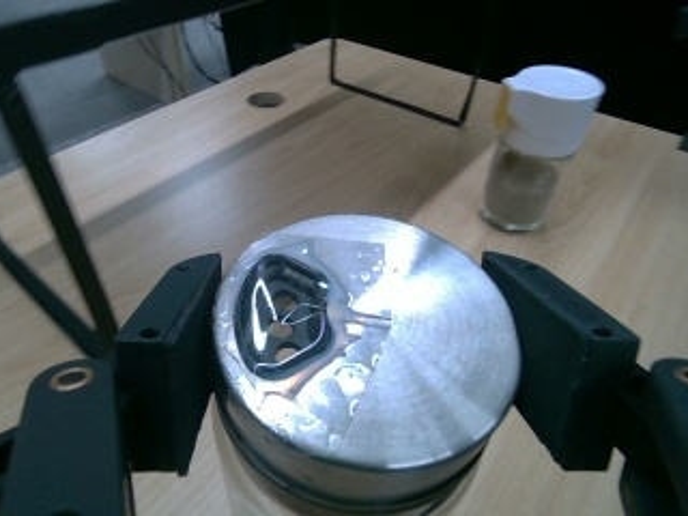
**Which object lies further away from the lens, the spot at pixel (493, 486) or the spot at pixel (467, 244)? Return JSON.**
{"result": "spot at pixel (467, 244)"}

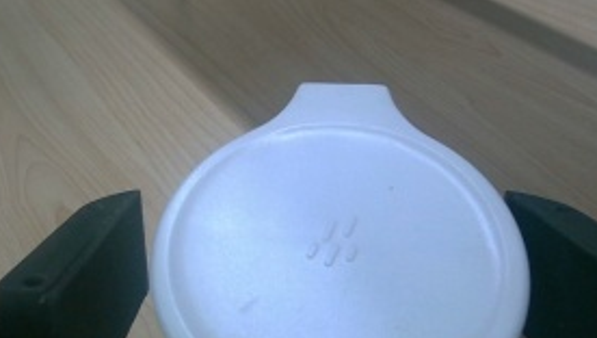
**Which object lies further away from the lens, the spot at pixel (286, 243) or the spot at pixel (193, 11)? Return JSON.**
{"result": "spot at pixel (193, 11)"}

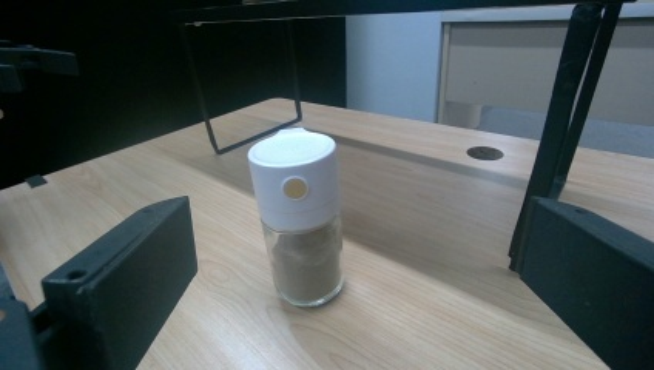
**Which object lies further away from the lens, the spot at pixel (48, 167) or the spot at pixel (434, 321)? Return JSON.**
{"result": "spot at pixel (48, 167)"}

